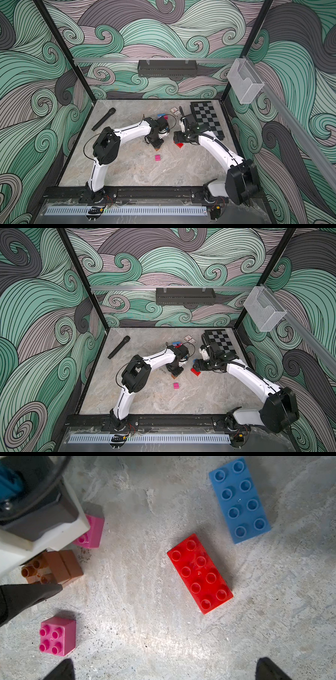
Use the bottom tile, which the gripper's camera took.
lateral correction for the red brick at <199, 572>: right
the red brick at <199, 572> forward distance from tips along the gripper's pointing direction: 97 mm
